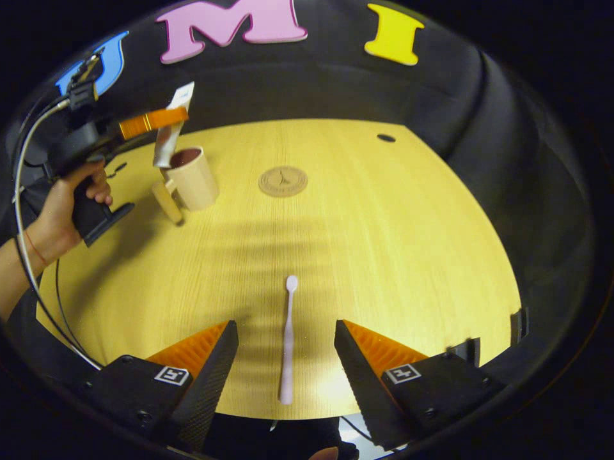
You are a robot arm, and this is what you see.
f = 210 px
Input: Estimate the extra distance from the camera to the spot at (191,222) compared with the spot at (391,312). (in millimetres) Tell me briefly.
Output: 78 mm farther.
Input: Check whether the distance from the camera to the spot at (260,141) is below 190 mm.
Output: No.
Input: Compute the depth of the spot at (449,199) in camera coordinates. (in millimetres) Tell me briefly.
Output: 358 mm, roughly.
Input: What distance separates the spot at (185,247) from the camera, in millimetres? Tell me briefly.
Output: Around 268 mm.
Input: So how far away from us is the spot at (377,170) in this picture, in millimetres? Tell me briefly.
Output: Approximately 395 mm.
